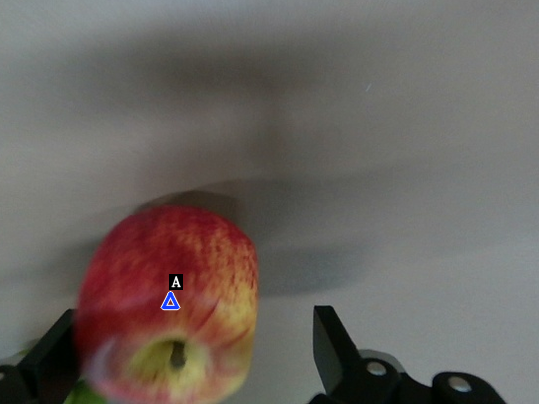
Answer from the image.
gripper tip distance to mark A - 5.2 centimetres
